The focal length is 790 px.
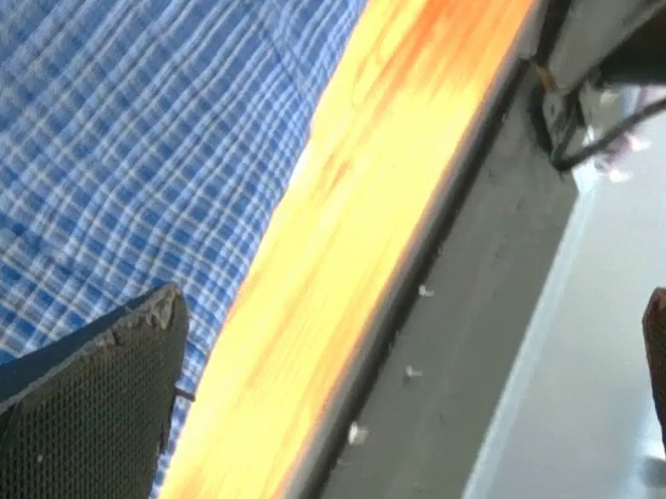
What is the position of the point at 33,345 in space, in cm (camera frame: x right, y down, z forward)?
(-7.3, 2.3, 20.4)

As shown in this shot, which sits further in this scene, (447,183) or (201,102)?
(447,183)

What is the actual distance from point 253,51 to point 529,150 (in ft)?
0.772

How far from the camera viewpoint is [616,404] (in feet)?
1.938

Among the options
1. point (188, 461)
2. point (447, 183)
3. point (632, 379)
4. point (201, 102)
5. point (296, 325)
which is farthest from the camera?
point (632, 379)

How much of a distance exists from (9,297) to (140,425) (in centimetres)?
8.4

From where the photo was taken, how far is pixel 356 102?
30.5 centimetres

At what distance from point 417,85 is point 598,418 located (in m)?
0.333

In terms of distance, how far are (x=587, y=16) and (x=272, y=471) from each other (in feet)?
0.646

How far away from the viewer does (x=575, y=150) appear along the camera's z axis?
460 mm

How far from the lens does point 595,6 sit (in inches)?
6.44

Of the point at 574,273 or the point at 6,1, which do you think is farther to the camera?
the point at 574,273

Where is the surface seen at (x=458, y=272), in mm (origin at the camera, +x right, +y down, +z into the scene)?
(61, 11, 379)

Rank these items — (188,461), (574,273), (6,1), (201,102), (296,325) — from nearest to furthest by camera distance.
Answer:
(6,1)
(201,102)
(188,461)
(296,325)
(574,273)

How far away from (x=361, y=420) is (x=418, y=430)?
0.146 feet

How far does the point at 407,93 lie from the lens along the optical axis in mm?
333

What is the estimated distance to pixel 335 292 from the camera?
12.15 inches

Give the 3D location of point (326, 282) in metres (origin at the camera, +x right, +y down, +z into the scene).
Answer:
(-0.001, 0.012, 0.304)

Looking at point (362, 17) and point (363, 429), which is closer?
point (362, 17)

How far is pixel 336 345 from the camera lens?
31.4 cm

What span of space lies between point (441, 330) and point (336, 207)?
0.100 meters

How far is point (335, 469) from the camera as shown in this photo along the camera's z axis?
32.1 centimetres

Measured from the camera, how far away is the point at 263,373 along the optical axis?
0.282m
